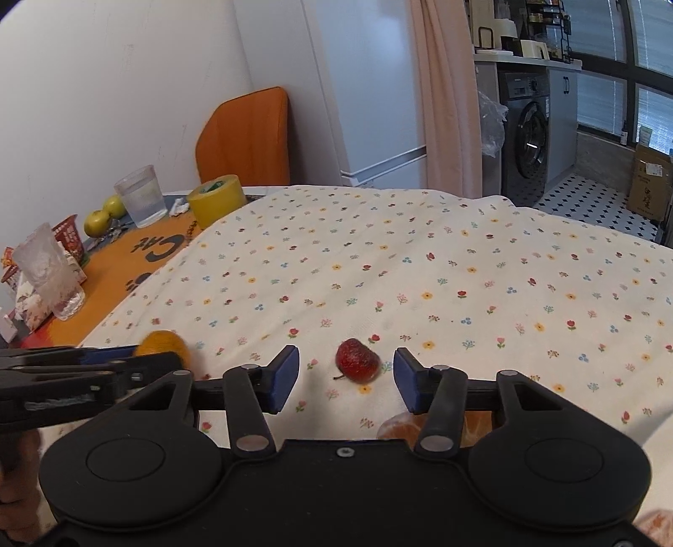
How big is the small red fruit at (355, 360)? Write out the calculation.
Real span: about 2.5 cm
Edges: (335, 357), (379, 364)
Span in pixels = sqrt((379 - 335)^2 + (364 - 357)^2) = 45 px
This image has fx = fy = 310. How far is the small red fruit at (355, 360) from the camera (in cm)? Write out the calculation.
Distance = focal length * real span / span in pixels = 310 * 2.5 / 45 = 17.2 cm
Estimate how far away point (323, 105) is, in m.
0.770
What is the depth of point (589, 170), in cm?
179.2
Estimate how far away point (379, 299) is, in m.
0.221
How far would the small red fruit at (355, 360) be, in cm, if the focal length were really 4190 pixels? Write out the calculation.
Distance = focal length * real span / span in pixels = 4190 * 2.5 / 45 = 232.8 cm
